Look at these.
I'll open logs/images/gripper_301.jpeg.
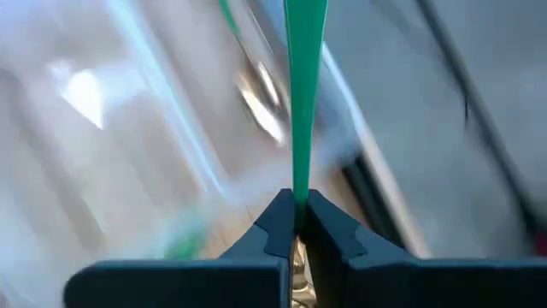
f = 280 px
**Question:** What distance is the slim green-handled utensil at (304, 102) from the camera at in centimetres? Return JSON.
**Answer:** {"estimate_cm": 7.7}

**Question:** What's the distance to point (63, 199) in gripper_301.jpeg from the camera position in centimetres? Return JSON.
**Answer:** {"estimate_cm": 21.7}

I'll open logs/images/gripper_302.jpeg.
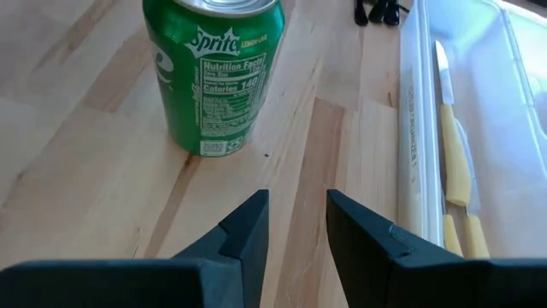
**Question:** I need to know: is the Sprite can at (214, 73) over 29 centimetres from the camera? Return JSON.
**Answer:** {"estimate": false}

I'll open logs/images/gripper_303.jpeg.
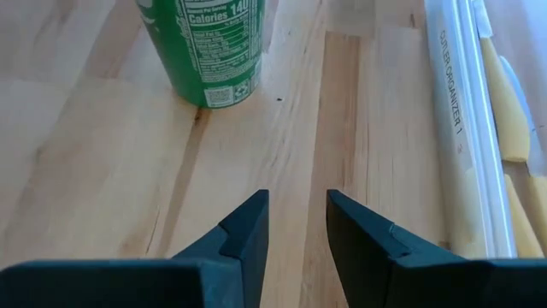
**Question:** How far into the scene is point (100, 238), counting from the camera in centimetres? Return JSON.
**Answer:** {"estimate_cm": 16.2}

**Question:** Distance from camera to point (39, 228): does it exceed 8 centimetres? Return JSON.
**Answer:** {"estimate": true}

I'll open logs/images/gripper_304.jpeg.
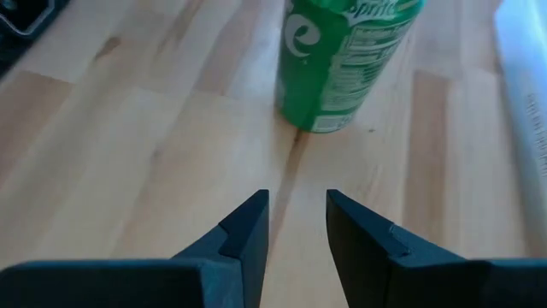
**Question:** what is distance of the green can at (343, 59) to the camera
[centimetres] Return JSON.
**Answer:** {"estimate_cm": 13.4}

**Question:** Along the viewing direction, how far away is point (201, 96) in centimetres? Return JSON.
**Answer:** {"estimate_cm": 22.0}

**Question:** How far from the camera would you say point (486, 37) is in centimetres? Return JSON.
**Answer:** {"estimate_cm": 27.1}

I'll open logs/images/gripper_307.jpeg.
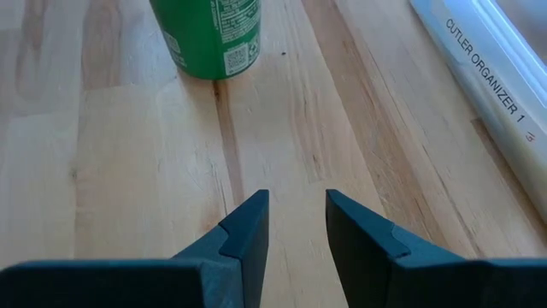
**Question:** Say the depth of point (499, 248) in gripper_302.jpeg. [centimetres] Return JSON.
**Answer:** {"estimate_cm": 22.3}

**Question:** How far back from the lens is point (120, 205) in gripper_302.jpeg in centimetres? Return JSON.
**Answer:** {"estimate_cm": 18.0}

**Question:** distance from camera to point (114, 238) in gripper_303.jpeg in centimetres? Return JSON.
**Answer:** {"estimate_cm": 16.3}

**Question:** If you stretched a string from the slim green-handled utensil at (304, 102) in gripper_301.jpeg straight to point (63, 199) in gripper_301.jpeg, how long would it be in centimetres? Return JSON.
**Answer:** {"estimate_cm": 22.7}

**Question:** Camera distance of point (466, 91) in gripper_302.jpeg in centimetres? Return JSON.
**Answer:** {"estimate_cm": 31.1}

